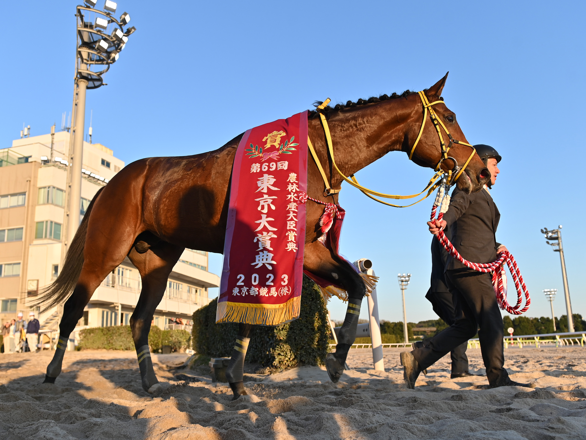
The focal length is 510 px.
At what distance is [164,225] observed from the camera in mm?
4839

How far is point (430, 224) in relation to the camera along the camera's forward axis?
14.5 ft

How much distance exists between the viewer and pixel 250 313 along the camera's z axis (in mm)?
4123

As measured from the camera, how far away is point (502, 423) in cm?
252

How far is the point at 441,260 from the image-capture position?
588 centimetres

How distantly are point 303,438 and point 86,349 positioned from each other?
2282cm

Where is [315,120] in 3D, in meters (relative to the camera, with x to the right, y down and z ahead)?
(0.21, -0.94, 4.78)

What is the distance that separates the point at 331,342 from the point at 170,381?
11.3 m

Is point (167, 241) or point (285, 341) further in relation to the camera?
point (285, 341)

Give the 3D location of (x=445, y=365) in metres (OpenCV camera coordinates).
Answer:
(2.69, 2.56, 8.86)

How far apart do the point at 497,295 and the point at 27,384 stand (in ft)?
15.9

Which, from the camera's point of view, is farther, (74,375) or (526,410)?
(74,375)

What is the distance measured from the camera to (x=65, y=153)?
1830 inches

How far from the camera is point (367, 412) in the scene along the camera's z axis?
9.38 ft

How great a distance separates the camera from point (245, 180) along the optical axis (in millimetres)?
4453

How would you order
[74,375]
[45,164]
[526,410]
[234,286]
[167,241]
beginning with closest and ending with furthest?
[526,410] → [234,286] → [167,241] → [74,375] → [45,164]

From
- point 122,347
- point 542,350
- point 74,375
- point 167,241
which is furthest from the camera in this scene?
point 122,347

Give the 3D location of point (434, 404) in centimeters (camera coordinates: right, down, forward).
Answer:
(89, 116, 316)

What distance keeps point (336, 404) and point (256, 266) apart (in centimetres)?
134

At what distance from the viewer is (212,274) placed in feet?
180

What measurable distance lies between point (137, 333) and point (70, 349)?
19.7m

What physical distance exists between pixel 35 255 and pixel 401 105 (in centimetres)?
3782

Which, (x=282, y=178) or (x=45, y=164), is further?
(x=45, y=164)
